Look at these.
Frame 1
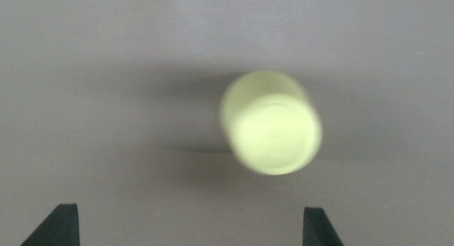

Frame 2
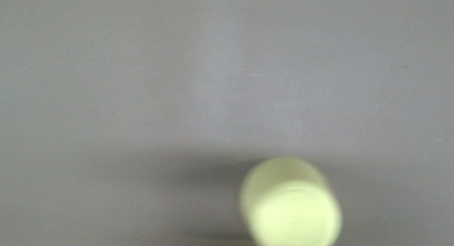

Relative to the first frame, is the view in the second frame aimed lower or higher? higher
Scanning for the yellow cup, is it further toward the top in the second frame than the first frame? no
